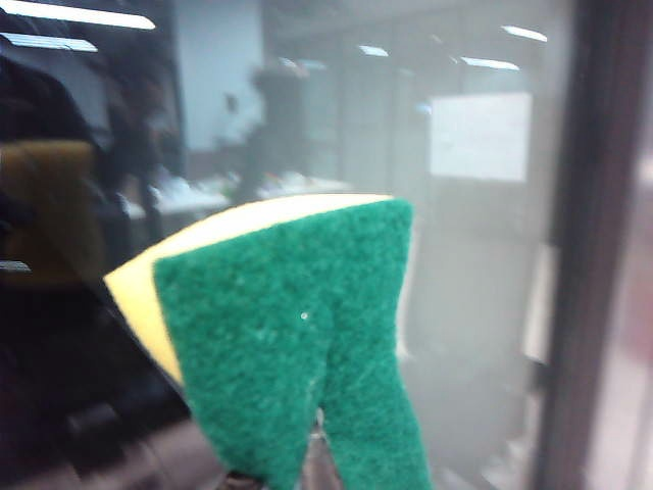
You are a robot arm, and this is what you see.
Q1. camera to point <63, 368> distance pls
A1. 1.125 meters

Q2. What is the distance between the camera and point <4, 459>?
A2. 0.862 meters

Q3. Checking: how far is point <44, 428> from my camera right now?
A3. 0.952 meters

